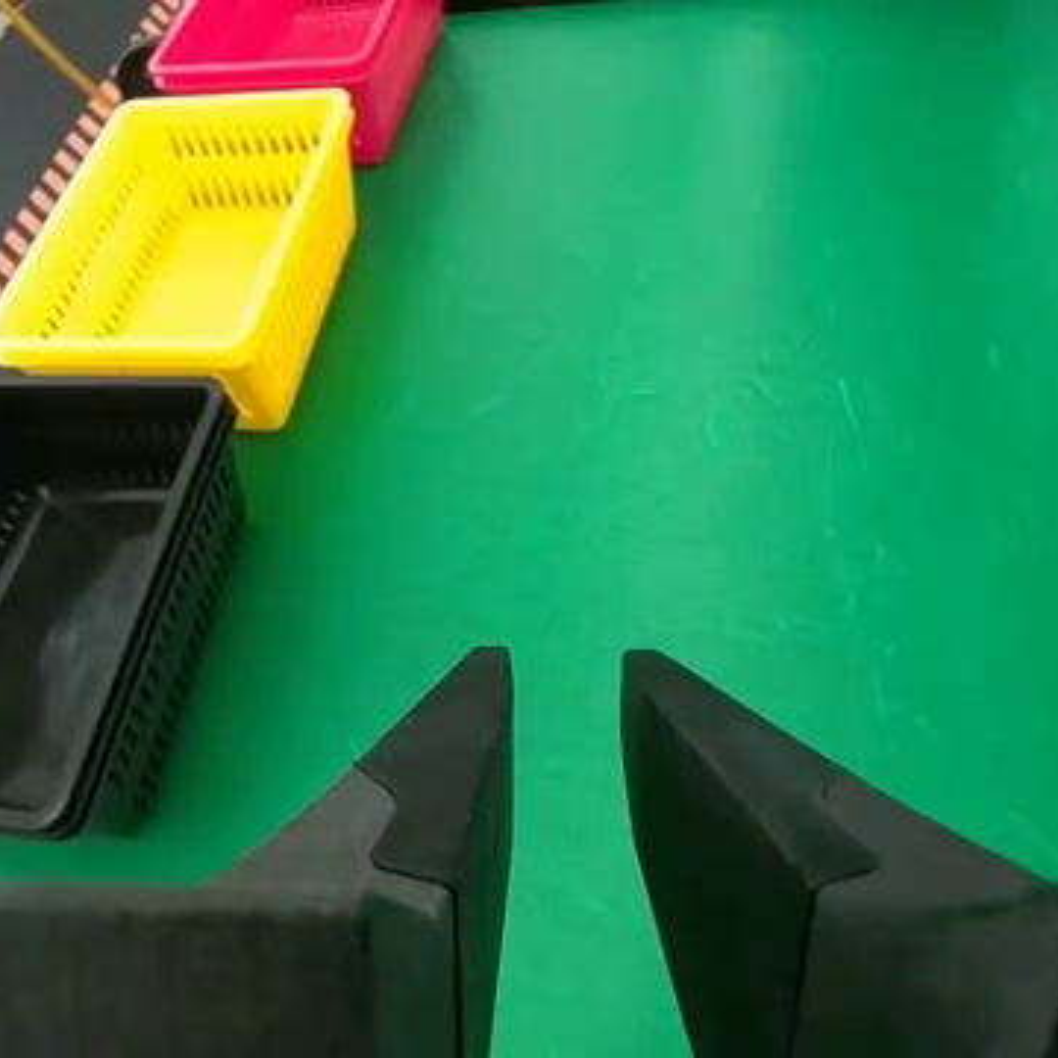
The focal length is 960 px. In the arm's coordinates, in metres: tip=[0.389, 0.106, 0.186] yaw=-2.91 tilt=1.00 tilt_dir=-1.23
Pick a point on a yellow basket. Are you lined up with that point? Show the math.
Yellow basket: at (183, 263)
Going straight down, the gripper lands at: (634, 1014)
Gap right in the picture ~ -0.177 m
Gap up in the picture ~ 0.322 m
Picture right, in the arm's axes = (cos(yaw), sin(yaw)) = (cos(-2.91), sin(-2.91)) = (-0.973, -0.230)
Picture up, in the arm's axes = (-sin(yaw), cos(yaw)) = (0.230, -0.973)
Move = gap right * picture right + gap up * picture up = -0.177 * (-0.973, -0.230) + 0.322 * (0.230, -0.973) = (0.246, -0.273) m
New position = tip + move = (0.389, 0.106) + (0.246, -0.273) = (0.635, -0.167) m
Distance to move = sqrt(0.246**2 + (-0.273)**2) = 0.367 m
Lined up (within 0.02 m)? 0.367 >= 0.02, so no
